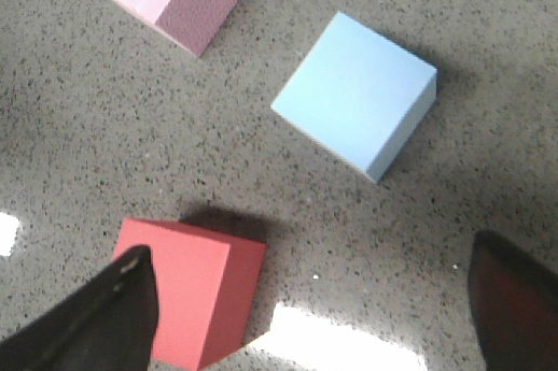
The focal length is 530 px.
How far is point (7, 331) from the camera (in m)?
0.34
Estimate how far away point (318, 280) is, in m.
0.30
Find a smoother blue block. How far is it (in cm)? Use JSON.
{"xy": [360, 93], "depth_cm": 25.7}
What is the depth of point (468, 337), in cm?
28.3
